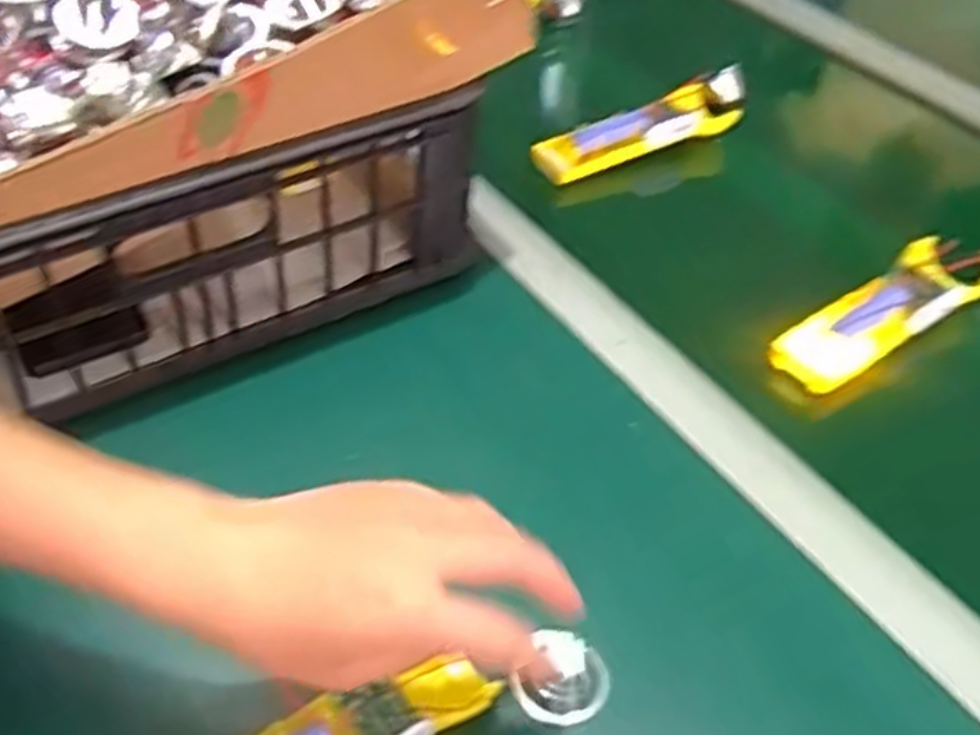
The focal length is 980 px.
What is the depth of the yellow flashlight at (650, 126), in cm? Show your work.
Edge pixels: (533, 165), (746, 94)
Real span ≈ 18.0 cm
Span in the image = √((746 - 533)² + (165 - 94)²) = 225 px
Depth = focal length × real span / span in the image = 980 × 18.0 / 225 = 78.4 cm
